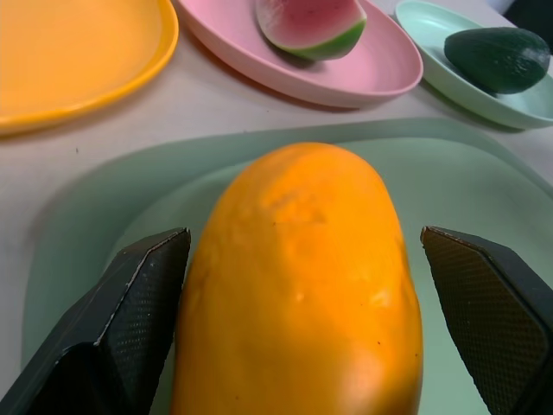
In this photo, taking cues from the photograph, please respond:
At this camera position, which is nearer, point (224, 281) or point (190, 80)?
point (224, 281)

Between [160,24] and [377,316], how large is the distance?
0.600ft

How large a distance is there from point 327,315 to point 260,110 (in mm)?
144

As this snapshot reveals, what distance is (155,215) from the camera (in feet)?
0.397

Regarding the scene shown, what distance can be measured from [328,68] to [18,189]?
18.7cm

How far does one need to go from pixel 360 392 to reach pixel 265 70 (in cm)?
15.8

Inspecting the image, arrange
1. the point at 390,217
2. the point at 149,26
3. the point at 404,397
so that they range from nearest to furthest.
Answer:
the point at 404,397 < the point at 390,217 < the point at 149,26

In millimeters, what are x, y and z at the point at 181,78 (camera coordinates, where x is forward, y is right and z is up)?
(177, -50, 69)

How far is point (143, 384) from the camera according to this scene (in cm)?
6.8

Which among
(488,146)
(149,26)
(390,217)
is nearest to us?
(390,217)

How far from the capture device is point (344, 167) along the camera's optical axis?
9.5 centimetres

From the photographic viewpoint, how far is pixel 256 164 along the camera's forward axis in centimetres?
9.7

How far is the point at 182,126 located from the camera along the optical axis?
157 millimetres

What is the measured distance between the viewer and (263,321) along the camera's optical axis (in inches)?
2.59

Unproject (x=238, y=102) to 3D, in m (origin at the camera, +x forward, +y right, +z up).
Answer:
(0.183, -0.020, 0.058)

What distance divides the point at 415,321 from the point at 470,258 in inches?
0.74

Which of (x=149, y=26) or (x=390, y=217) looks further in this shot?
(x=149, y=26)

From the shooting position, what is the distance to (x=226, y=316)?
69 millimetres

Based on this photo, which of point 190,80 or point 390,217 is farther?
point 190,80

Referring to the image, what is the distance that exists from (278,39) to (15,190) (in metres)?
0.165

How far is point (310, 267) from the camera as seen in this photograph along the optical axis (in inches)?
2.71

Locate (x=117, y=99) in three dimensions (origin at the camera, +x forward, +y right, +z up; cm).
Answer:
(15.2, -7.1, 4.9)

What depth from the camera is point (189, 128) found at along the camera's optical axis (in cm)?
15.8
